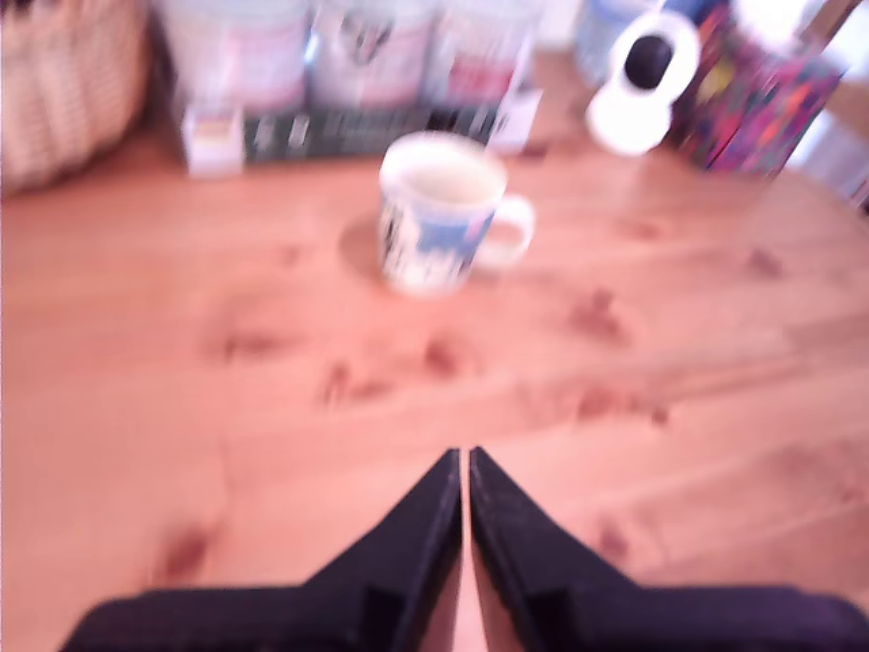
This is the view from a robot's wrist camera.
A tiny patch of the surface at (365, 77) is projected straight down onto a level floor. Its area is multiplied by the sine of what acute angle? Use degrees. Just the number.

3

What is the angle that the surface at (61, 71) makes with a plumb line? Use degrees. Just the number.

2

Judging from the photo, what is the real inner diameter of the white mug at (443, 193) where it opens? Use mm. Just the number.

75

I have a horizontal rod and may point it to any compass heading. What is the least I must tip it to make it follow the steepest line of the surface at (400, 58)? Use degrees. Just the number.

90

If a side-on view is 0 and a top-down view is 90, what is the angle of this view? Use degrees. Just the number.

48

